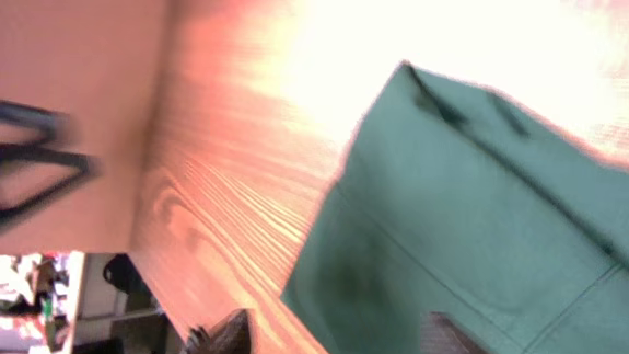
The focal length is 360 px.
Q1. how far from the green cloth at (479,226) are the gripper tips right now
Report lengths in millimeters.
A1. Something like 173 mm.

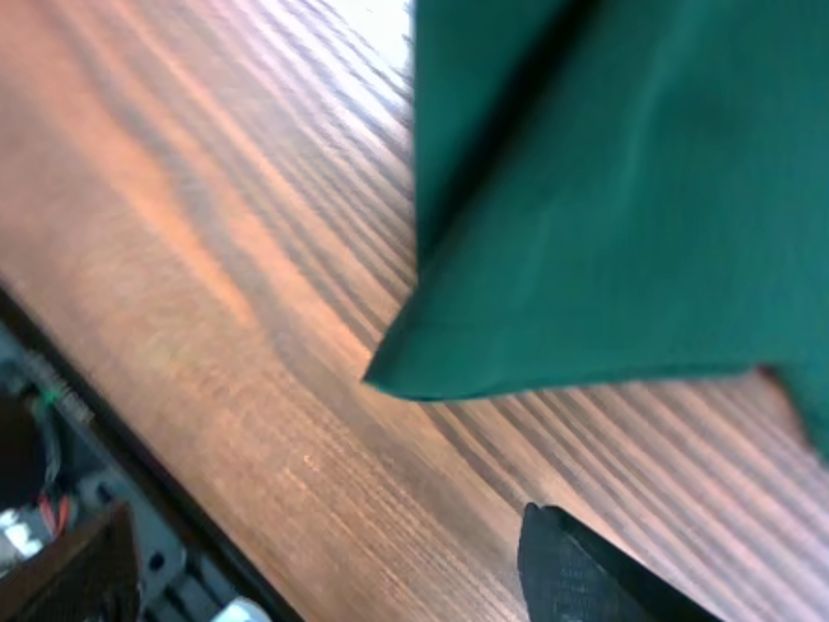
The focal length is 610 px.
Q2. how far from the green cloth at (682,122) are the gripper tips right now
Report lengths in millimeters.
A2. Something like 166 mm.

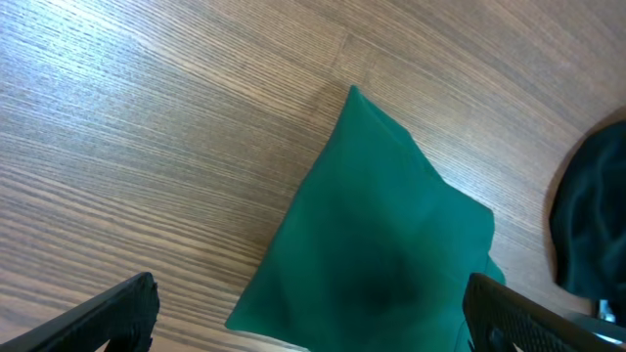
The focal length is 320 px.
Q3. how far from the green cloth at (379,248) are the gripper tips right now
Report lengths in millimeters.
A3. Something like 221 mm.

